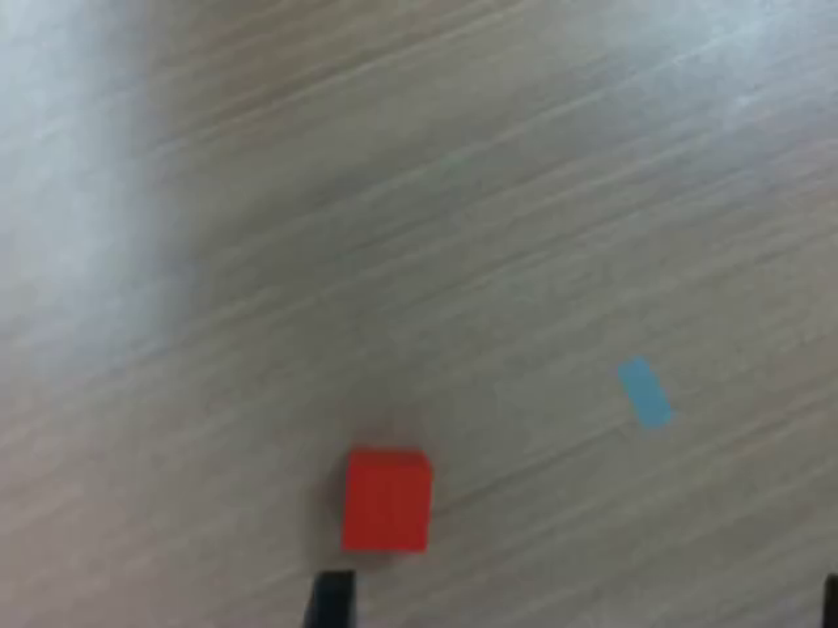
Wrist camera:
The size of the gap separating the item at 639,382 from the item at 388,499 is 7.1 centimetres.
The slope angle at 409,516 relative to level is 5°.
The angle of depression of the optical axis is 86°.
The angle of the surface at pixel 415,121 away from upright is 90°.
